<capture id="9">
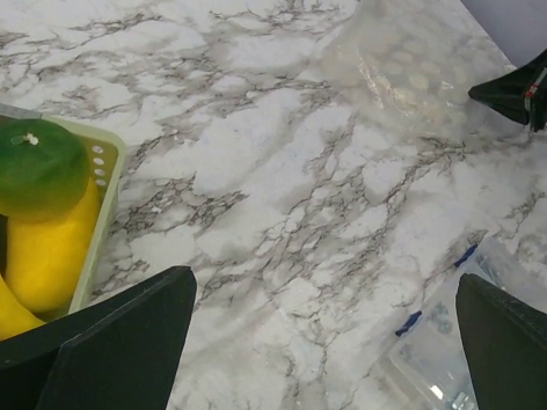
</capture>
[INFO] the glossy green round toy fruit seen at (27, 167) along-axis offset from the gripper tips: 13.9cm.
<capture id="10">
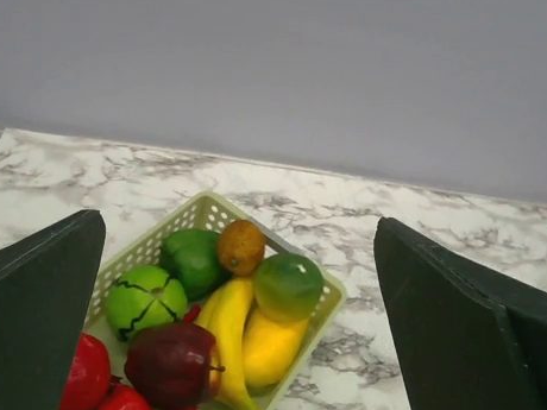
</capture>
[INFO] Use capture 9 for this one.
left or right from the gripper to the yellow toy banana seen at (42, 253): Left.
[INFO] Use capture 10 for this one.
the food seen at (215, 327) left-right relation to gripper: Left.
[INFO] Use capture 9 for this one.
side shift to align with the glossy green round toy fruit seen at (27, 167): Left by 20.0cm.
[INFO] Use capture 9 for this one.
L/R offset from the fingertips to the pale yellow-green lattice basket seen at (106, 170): Left by 18.3cm.
